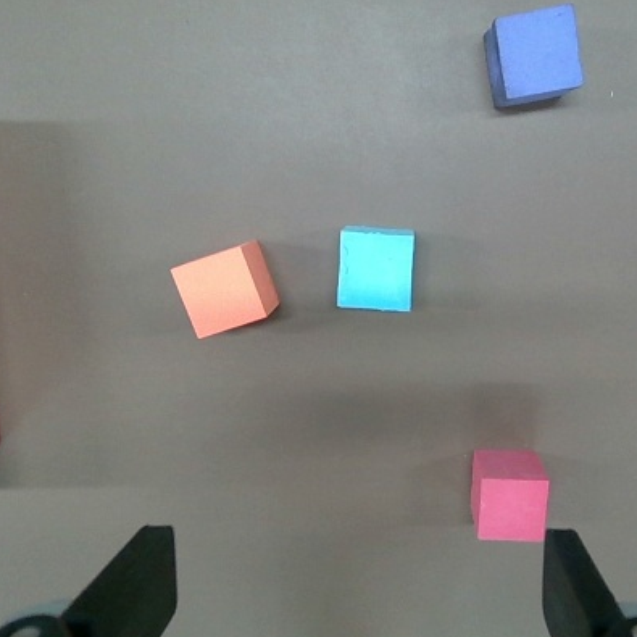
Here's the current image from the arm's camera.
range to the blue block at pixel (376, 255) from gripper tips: 341mm
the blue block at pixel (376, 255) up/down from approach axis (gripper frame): 74mm up
